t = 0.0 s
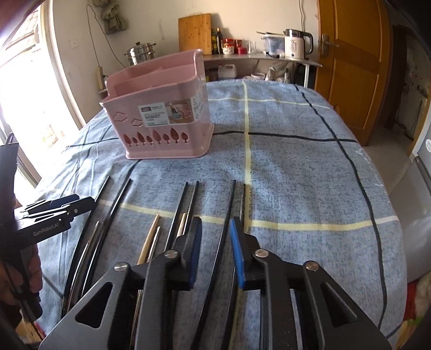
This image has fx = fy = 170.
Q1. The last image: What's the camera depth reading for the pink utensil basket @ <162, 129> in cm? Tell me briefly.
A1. 21.0 cm.

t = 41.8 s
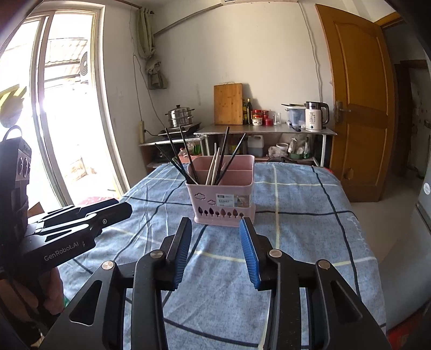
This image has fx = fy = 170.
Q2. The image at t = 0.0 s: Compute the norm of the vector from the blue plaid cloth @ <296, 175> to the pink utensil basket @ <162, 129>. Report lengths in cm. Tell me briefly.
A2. Straight line: 18.4 cm.

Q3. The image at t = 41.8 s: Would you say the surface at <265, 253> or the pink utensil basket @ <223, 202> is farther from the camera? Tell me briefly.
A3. It's the pink utensil basket @ <223, 202>.

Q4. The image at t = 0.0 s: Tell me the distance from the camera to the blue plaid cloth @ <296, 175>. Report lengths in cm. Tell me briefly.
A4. It's roughly 18.5 cm from the lens.

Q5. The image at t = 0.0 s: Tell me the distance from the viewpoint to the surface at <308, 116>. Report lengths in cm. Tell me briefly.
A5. I'd estimate 28.4 cm.

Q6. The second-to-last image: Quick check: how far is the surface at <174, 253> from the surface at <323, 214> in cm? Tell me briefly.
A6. Straight line: 15.5 cm.

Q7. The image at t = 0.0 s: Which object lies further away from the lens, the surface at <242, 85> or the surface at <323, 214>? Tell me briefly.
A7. It's the surface at <242, 85>.

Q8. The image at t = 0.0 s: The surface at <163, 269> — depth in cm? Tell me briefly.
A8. It's 6.5 cm away.

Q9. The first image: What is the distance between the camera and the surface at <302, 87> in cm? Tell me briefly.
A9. It's roughly 39.2 cm from the lens.

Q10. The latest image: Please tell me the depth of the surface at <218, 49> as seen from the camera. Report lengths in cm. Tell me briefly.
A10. Roughly 135.8 cm.

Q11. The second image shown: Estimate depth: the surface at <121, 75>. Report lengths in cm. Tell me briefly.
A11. Around 119.3 cm.

